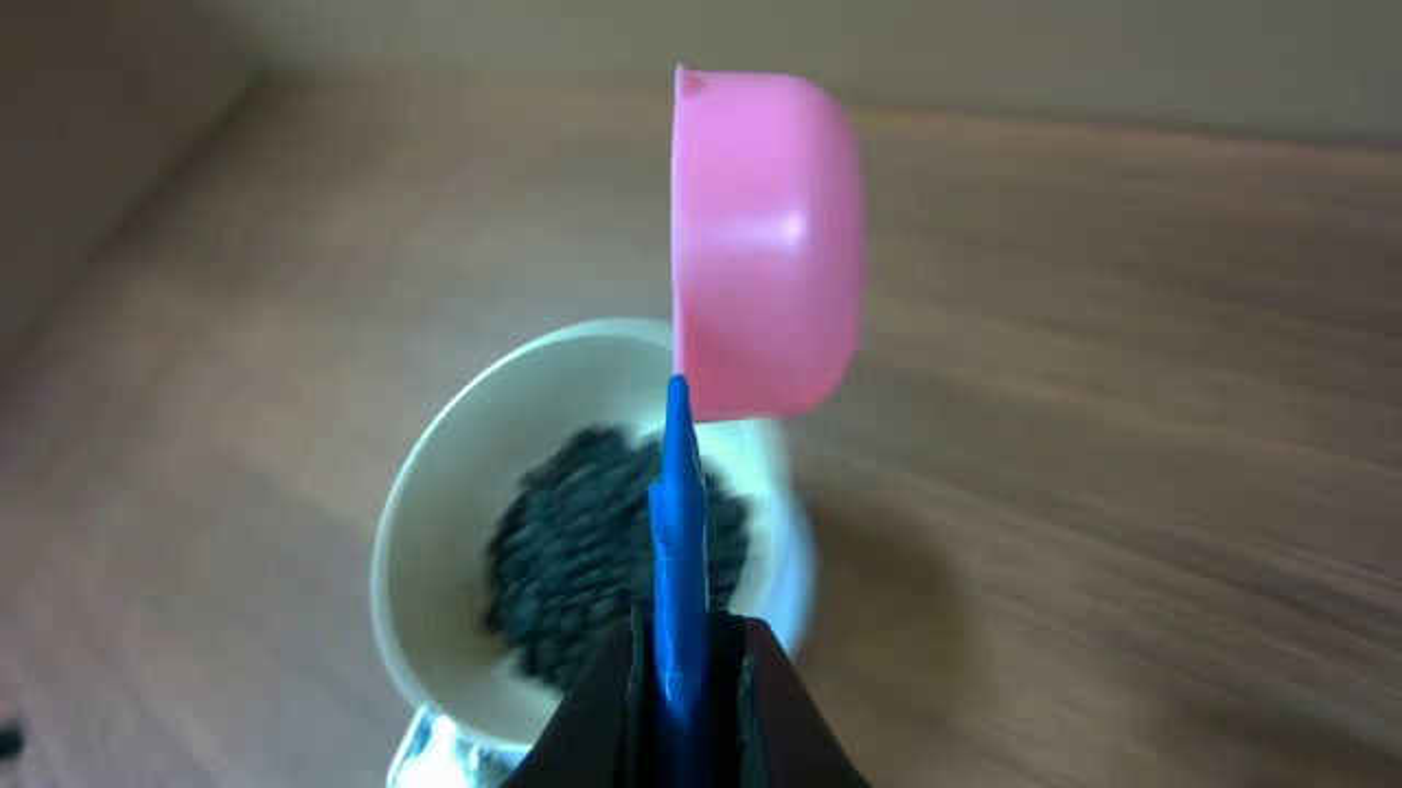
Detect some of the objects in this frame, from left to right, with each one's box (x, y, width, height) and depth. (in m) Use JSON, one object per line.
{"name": "white bowl", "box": [370, 320, 445, 435], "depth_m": 0.302}
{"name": "black pebble", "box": [482, 427, 267, 265], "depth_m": 0.301}

